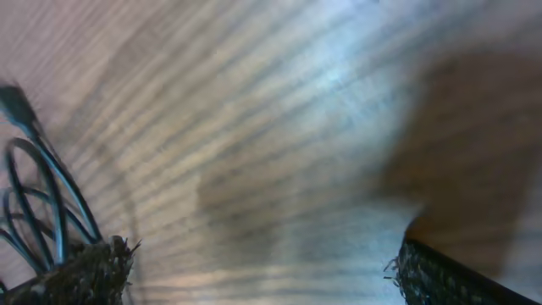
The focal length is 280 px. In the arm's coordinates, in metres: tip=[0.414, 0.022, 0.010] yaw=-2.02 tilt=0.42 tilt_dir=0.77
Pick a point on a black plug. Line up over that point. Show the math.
Black plug: pixel (15, 106)
Where the gripper would land: (288, 221)
Offset right in the image ≈ -0.184 m
Offset up in the image ≈ 0.038 m
Image right, in the arm's axes = (cos(yaw), sin(yaw)) = (cos(-2.02), sin(-2.02)) = (-0.434, -0.901)
Image up, in the arm's axes = (-sin(yaw), cos(yaw)) = (0.901, -0.434)
Move = offset right × image right + offset up × image up = -0.184 × (-0.434, -0.901) + 0.038 × (0.901, -0.434) = (0.114, 0.149) m
Goal = tip + move = (0.414, 0.022) + (0.114, 0.149) = (0.528, 0.171) m
Distance to move = √(0.114² + 0.149²) = 0.188 m
Lined up before moving (within 0.02 m)? 0.188 ≥ 0.02, so no
